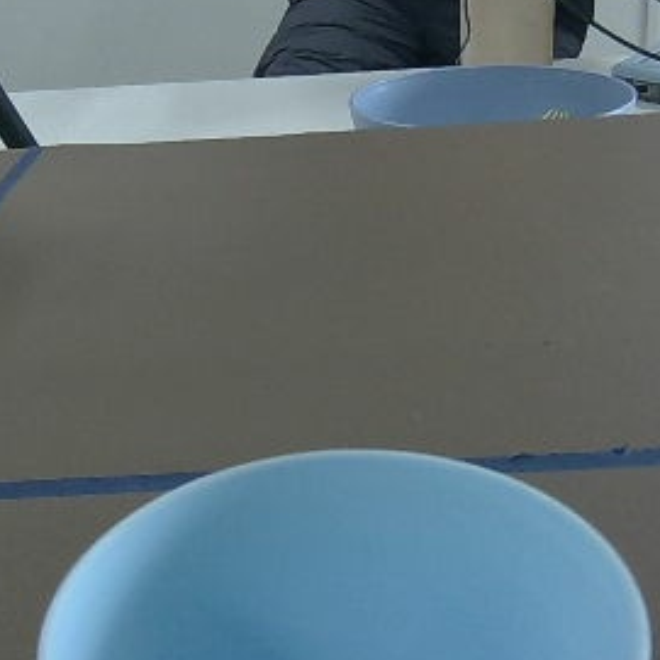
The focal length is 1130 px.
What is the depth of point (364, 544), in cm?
18.1
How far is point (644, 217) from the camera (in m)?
0.526
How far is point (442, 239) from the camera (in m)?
0.515
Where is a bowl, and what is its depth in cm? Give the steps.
Pixel: (451, 96)
Edge pixels: (351, 101), (630, 86)
Apparent size = sqrt((630 - 351)**2 + (101 - 86)**2) = 279 px
True size ~ 19.5 cm
Depth = focal length * true size / apparent size = 1130 * 19.5 / 279 = 79.0 cm
